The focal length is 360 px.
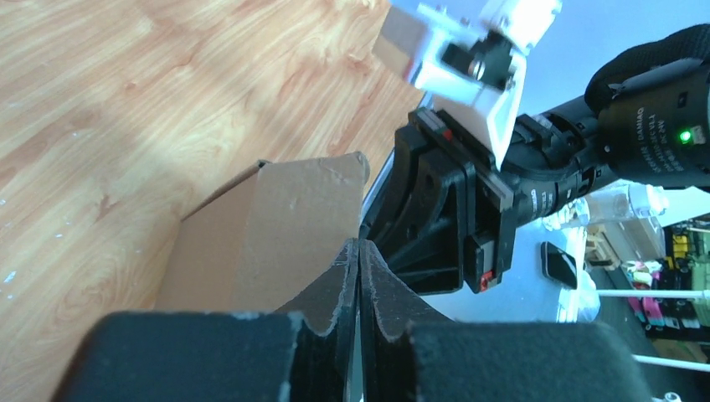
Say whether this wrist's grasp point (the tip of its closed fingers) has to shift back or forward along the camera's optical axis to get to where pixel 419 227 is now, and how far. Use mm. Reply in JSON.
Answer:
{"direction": "forward", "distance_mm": 39}

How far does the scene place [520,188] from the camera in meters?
0.169

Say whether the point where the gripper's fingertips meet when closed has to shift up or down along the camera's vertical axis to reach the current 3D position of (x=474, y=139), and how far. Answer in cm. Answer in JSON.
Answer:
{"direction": "up", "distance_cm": 4.9}

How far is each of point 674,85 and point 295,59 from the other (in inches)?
15.06

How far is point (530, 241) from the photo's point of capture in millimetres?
721

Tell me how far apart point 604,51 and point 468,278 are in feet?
1.773

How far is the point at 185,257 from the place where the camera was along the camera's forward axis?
27.0 centimetres

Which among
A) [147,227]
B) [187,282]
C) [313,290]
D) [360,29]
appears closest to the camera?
[313,290]

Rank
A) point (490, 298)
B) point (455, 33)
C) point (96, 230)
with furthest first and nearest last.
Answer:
point (490, 298) > point (96, 230) > point (455, 33)

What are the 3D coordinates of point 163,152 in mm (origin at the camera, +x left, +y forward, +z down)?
(181, 330, -47)

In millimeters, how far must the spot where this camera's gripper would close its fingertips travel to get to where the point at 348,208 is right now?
27

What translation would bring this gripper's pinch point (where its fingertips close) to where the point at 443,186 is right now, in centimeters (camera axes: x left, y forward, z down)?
(-3.9, 1.6, -2.6)

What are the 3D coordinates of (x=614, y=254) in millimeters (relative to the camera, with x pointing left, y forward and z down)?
(-1472, 2085, 289)

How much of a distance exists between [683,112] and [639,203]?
0.606 metres

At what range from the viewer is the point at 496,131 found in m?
0.161

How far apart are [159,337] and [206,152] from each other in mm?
355

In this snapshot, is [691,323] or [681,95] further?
[691,323]

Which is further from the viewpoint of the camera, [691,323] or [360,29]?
[691,323]

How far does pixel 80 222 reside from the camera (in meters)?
0.282

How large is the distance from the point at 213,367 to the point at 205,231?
233 mm

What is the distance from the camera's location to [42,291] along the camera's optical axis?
260mm

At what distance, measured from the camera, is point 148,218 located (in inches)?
12.29

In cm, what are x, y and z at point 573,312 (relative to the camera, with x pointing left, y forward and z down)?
(-45.9, 77.8, 23.5)

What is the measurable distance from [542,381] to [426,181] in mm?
151

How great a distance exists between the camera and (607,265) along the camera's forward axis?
85.65 inches

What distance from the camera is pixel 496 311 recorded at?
603 mm
